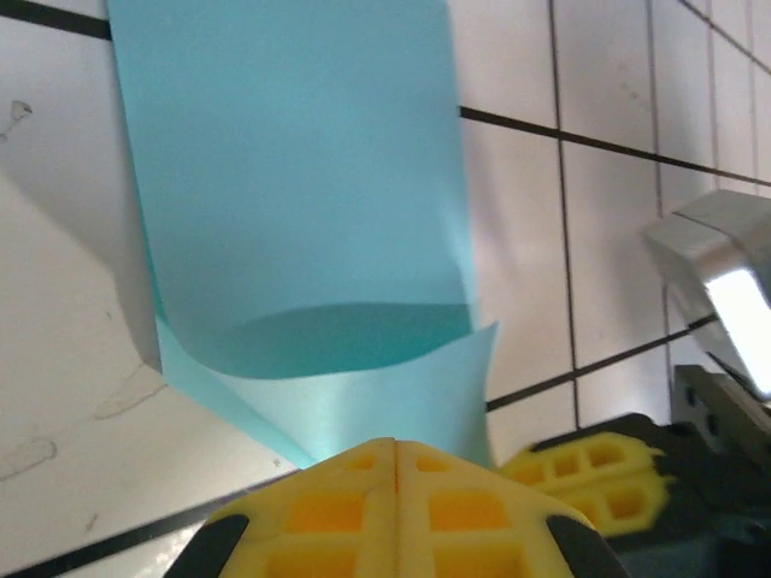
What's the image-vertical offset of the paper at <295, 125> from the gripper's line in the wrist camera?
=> For the arm to point straight at the paper at <295, 125>, its up/down shift in the gripper's own frame is 5.7 centimeters up.
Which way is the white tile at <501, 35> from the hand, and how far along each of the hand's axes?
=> From the current fingertip position, the white tile at <501, 35> is reached by moving 4.1 centimeters to the right, 7.9 centimeters up and 12.7 centimeters forward.
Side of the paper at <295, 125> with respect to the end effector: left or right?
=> To reach the paper at <295, 125>, the hand has to go left.
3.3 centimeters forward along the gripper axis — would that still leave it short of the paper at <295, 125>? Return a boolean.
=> true
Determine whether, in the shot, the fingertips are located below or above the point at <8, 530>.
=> In the shot, the fingertips are above the point at <8, 530>.
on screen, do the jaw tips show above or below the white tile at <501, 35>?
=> In the photo, the jaw tips are below the white tile at <501, 35>.
